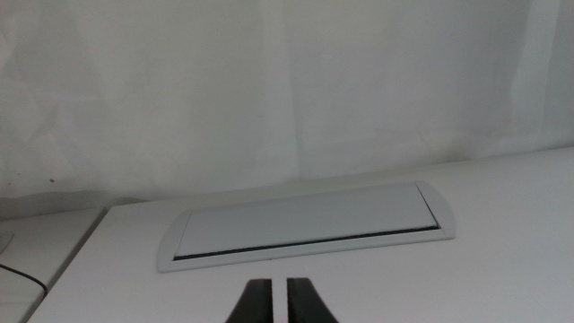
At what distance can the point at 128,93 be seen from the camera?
1.744 feet

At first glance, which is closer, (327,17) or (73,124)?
(327,17)

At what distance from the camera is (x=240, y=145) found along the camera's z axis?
56.6 cm

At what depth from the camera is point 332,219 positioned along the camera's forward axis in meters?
0.486

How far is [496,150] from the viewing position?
22.37 inches

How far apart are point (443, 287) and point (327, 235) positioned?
0.137 metres

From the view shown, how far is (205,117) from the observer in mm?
546

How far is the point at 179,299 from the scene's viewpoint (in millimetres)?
407

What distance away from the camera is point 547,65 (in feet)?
1.723

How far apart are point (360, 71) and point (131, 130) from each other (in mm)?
318

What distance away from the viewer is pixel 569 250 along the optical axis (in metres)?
0.380

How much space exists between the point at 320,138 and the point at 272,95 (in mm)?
90

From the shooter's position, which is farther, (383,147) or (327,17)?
(383,147)

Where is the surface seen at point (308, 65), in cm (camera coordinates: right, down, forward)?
(2.8, -12.1, 50.6)

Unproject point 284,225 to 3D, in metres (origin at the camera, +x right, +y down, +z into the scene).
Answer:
(-0.002, 0.077, 0.491)

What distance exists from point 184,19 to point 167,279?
0.298m

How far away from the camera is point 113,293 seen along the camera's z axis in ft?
1.415

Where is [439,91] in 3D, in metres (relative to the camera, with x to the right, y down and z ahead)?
(0.197, -0.091, 0.522)

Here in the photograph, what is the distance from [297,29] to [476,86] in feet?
0.796

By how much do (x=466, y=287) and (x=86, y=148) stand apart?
19.99 inches

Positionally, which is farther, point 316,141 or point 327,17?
point 316,141
